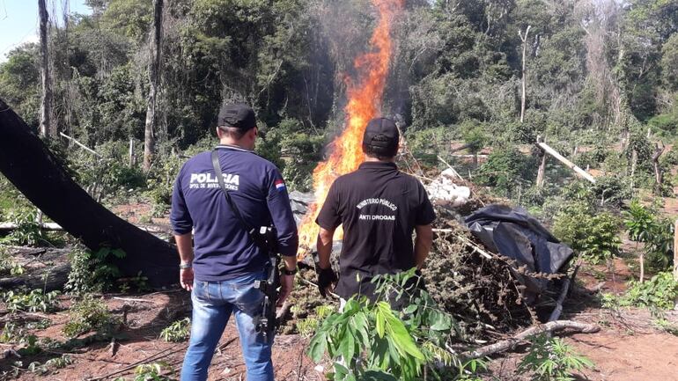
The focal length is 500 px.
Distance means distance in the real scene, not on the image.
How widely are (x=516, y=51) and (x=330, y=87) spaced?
17.3 m

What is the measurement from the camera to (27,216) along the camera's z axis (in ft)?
19.0

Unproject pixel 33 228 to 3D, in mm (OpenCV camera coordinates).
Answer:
(-3520, 436, 5797)

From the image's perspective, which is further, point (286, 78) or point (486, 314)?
point (286, 78)

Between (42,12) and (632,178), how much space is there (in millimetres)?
15992

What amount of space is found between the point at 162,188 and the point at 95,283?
20.0 feet

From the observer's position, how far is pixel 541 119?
27.3 m

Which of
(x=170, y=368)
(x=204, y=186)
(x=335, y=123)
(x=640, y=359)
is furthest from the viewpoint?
(x=335, y=123)

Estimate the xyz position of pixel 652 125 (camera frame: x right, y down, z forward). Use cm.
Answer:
(1851, -384, 2970)

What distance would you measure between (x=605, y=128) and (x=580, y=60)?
8215mm

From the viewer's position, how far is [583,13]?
35.9 m

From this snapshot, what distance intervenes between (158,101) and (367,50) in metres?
9.24

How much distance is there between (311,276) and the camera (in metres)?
4.69

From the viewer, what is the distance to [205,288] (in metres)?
2.53

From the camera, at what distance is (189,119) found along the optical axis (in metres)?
22.7

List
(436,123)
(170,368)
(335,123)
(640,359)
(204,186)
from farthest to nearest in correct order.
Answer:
(436,123)
(335,123)
(640,359)
(170,368)
(204,186)

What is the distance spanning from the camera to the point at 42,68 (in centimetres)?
1453

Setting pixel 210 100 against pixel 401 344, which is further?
pixel 210 100

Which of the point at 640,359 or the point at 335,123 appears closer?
the point at 640,359

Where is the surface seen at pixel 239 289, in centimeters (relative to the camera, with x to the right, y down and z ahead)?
(-49, 49, 249)

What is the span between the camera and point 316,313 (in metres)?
4.35

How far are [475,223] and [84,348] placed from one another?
11.3 feet

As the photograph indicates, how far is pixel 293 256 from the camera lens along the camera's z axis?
2619mm
